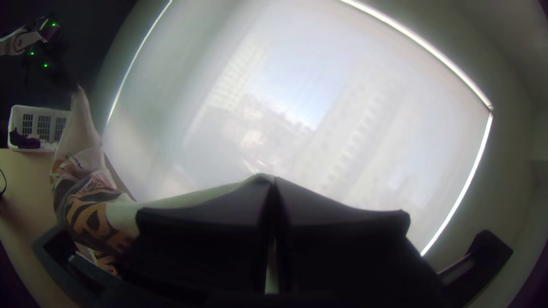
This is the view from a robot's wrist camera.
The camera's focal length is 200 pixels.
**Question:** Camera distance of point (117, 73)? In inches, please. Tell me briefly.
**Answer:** Maybe 40.4 inches.

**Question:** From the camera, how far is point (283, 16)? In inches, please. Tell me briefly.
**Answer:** 29.7 inches.

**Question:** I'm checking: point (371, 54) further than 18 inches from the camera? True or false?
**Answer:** true

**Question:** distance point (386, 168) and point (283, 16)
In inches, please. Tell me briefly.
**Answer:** Estimated: 29.3 inches.

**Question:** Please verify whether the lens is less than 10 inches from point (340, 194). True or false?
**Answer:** false

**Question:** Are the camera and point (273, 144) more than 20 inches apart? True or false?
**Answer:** true

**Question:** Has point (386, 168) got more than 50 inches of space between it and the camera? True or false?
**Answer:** false

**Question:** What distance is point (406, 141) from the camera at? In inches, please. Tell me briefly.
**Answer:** 23.9 inches or so.

